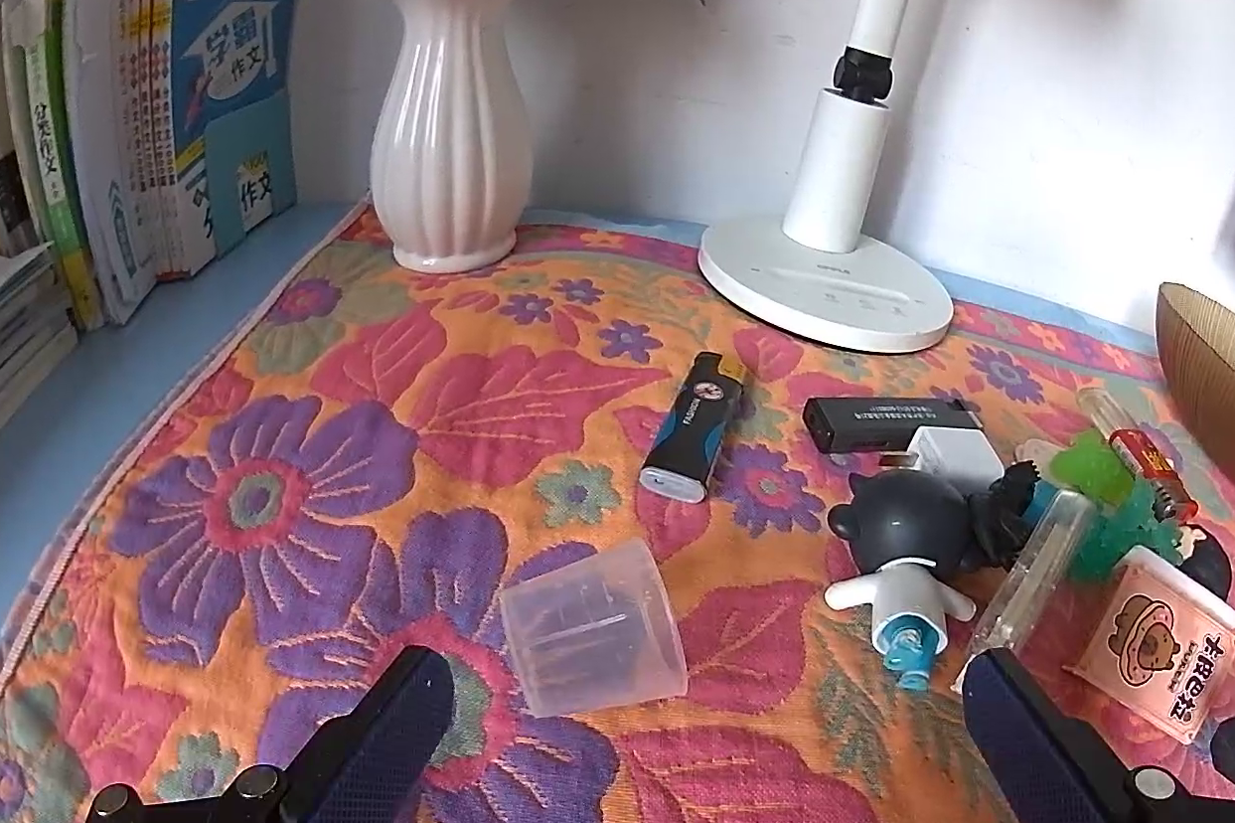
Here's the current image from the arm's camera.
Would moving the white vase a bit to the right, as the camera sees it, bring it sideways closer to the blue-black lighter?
Yes
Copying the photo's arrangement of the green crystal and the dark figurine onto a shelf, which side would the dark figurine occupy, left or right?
Left
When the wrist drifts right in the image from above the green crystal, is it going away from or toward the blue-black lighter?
Away from
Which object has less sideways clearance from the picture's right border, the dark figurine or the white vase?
The dark figurine
